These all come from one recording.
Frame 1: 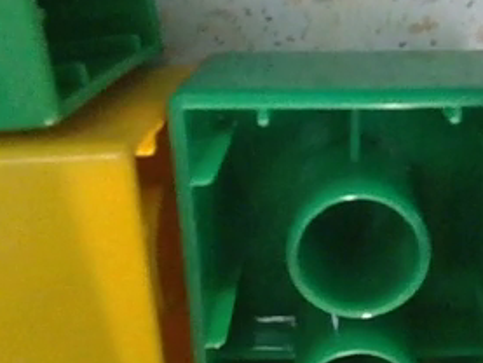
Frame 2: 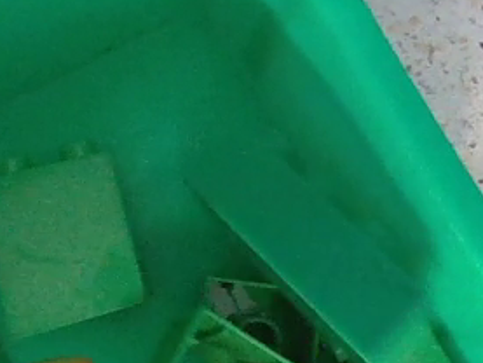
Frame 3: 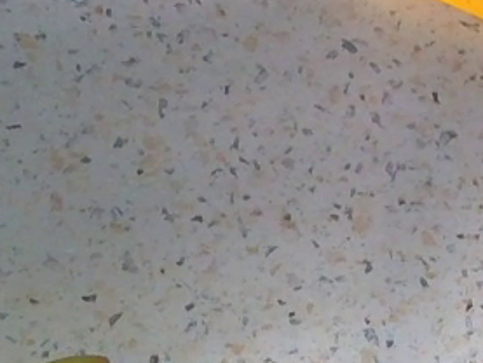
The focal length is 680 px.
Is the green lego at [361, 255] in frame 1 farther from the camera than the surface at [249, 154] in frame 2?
no

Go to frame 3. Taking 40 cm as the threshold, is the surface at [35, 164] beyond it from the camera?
no

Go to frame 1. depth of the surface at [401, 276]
around 6 cm

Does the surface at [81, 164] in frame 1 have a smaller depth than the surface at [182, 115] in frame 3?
yes

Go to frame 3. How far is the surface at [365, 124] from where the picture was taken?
around 19 cm

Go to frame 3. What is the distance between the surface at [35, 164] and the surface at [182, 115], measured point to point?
around 4 cm

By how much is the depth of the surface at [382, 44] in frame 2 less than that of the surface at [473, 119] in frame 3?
6 cm

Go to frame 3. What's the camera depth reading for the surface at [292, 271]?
around 18 cm

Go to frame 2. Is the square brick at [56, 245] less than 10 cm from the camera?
no

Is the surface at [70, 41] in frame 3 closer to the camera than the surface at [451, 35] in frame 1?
no

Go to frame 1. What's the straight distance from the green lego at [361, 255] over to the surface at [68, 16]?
around 4 cm

